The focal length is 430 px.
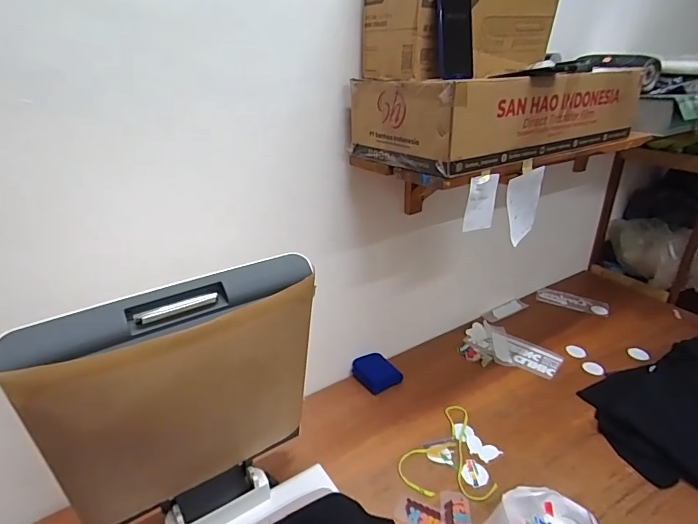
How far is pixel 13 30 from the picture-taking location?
779 millimetres

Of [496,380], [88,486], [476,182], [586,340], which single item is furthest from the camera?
[586,340]

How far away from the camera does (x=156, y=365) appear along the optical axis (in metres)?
0.569

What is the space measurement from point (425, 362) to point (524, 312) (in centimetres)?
46.5

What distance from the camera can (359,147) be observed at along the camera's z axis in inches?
36.35

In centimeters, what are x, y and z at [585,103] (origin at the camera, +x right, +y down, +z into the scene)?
(48.8, -32.7, 89.4)

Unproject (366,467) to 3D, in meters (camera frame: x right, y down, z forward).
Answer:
(0.040, 0.469, 0.983)

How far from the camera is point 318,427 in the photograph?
107.5cm

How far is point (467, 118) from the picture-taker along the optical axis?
718 mm

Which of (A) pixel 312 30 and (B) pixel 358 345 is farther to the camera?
(B) pixel 358 345

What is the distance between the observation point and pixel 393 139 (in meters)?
0.824

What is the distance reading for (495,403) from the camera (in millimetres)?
1151

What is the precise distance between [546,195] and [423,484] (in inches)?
46.11

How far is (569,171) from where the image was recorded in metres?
1.595

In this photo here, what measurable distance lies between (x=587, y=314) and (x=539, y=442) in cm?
67.0

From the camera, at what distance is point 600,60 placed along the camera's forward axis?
120.4cm

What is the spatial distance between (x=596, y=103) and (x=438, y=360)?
0.782m

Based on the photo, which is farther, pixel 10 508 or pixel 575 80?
pixel 10 508

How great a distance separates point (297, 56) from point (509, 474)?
103.2 centimetres

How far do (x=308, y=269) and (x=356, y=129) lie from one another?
38.5 centimetres

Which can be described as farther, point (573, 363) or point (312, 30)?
point (573, 363)

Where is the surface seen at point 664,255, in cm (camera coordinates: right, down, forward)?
(110.2, -2.2, 151.8)

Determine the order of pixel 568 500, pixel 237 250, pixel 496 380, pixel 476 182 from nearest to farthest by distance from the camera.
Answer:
pixel 476 182 → pixel 568 500 → pixel 237 250 → pixel 496 380
